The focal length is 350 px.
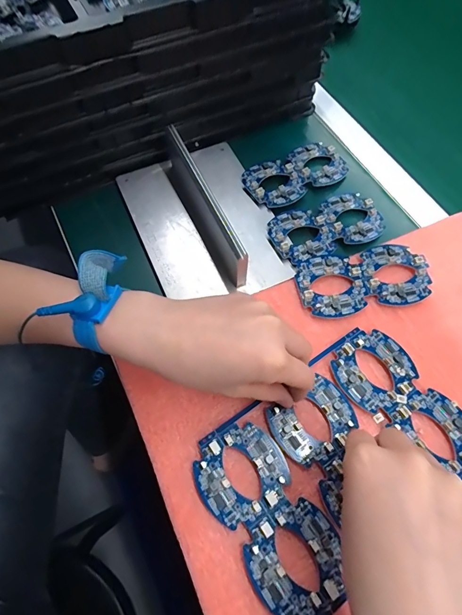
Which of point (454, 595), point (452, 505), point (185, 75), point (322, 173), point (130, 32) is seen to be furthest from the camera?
point (322, 173)

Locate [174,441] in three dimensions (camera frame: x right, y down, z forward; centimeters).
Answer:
(-4.5, 10.8, 28.3)

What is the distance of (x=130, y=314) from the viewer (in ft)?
0.784

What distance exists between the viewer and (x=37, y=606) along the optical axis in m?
0.402

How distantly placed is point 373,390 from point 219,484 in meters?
0.147

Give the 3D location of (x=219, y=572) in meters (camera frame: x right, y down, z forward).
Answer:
(-0.008, 0.186, 0.246)

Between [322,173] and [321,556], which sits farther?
[322,173]

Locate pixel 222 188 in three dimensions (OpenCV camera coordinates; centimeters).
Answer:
(-0.9, -13.6, 40.3)

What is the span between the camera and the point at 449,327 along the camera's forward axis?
32.7 centimetres

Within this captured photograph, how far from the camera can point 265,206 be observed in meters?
0.389

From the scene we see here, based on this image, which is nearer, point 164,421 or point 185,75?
point 164,421

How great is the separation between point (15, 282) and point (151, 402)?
0.143 m

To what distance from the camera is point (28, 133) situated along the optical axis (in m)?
0.326

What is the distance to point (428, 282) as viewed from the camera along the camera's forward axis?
343mm

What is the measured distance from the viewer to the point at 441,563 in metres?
0.157

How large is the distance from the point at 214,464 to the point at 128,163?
334mm

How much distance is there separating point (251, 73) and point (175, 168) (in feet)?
0.433

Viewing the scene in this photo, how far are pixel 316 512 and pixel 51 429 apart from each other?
0.912ft

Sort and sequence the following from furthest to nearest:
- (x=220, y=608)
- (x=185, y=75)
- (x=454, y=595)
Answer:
(x=185, y=75)
(x=220, y=608)
(x=454, y=595)

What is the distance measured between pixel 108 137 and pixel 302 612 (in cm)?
44.1

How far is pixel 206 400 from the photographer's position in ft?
0.974

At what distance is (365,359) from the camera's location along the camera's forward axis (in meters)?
0.314

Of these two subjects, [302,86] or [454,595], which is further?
[302,86]
